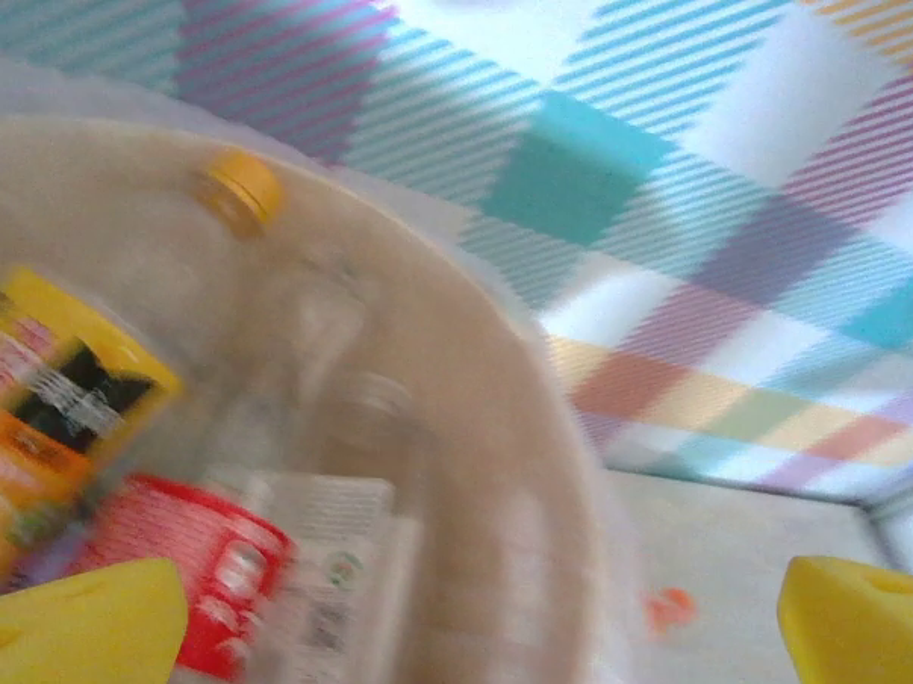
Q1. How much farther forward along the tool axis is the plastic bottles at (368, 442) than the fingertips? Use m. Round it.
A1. 0.16 metres

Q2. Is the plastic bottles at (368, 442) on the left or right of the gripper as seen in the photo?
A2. left

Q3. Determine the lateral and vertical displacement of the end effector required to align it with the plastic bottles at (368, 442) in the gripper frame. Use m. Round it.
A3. 0.05 metres to the left; 0.08 metres down

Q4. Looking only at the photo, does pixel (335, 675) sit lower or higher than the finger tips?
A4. lower

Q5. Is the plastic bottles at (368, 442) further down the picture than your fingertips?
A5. no

